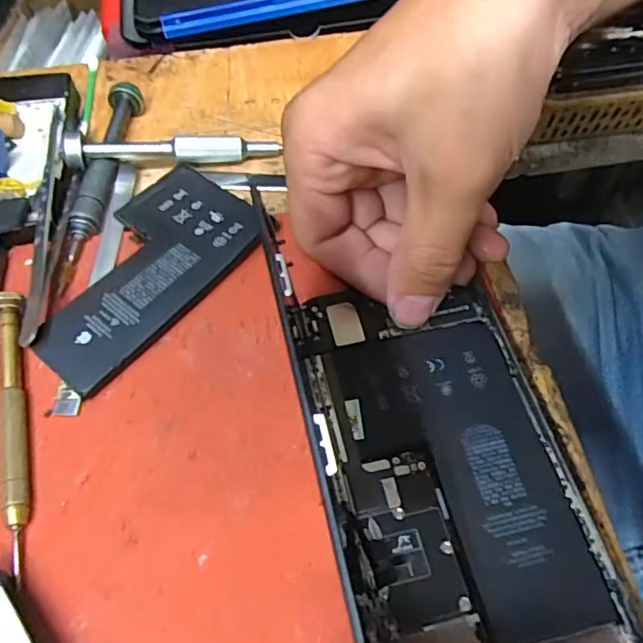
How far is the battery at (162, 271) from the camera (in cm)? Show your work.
Edge pixels: (45, 364), (227, 191)
True span across the view ~ 10.6 cm
Apparent span = sqrt((227 - 45)**2 + (364 - 191)**2) = 251 px
Focal length ~ 570 px
Distance = focal length * true span / apparent span = 570 * 10.6 / 251 = 24.1 cm
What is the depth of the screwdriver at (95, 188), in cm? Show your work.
Edge pixels: (129, 82), (61, 296)
True span across the view ~ 10.5 cm
Apparent span = sqrt((129 - 61)**2 + (296 - 82)**2) = 225 px
Distance = focal length * true span / apparent span = 570 * 10.5 / 225 = 26.6 cm
